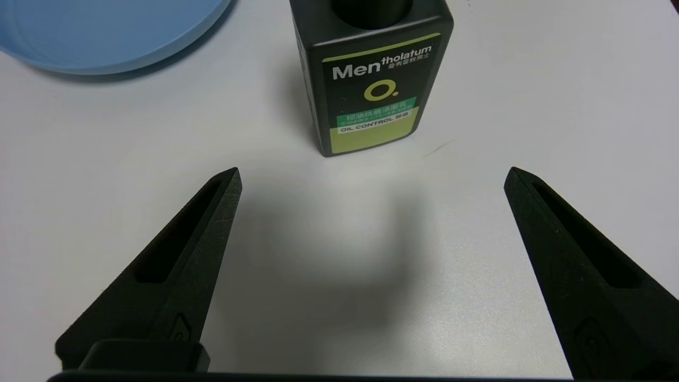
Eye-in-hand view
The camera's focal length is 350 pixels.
**Question:** What's the straight distance from the surface at [113, 354] over to the surface at [573, 323]?
A) 0.145 m B) 0.039 m C) 0.061 m D) 0.094 m
**Answer:** D)

**Question:** Need to know how much deeper the surface at [638, 79] is than the surface at [113, 354].
A) 0.185 m B) 0.341 m
**Answer:** A)

**Question:** So how far away from us is the surface at [99, 231] in this picture?
A) 0.407 m B) 0.775 m C) 0.214 m
**Answer:** C)

**Question:** Say whether the surface at [522, 75] sits closer to the lens than the surface at [397, 63] does.
A) Yes B) No
**Answer:** B)

